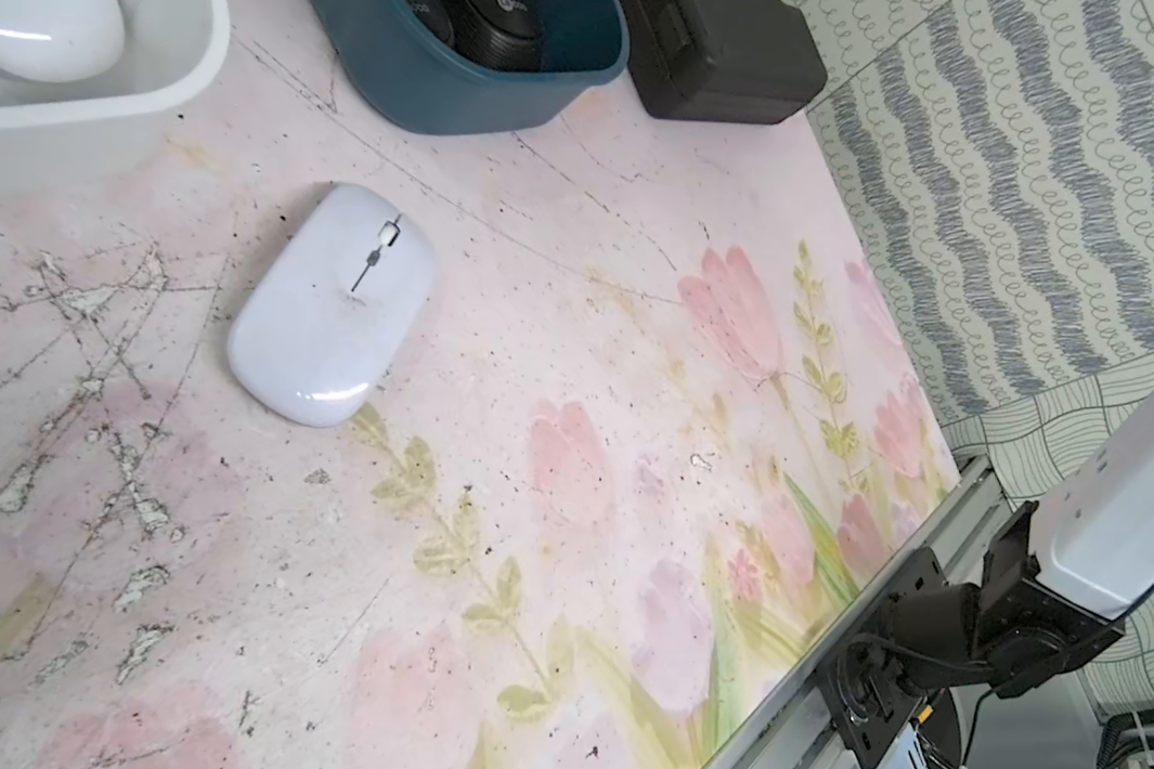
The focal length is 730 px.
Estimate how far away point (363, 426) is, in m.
0.314
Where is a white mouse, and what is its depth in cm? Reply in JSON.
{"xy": [322, 325], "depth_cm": 28.9}
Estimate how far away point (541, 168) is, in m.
0.435
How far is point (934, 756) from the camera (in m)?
0.531
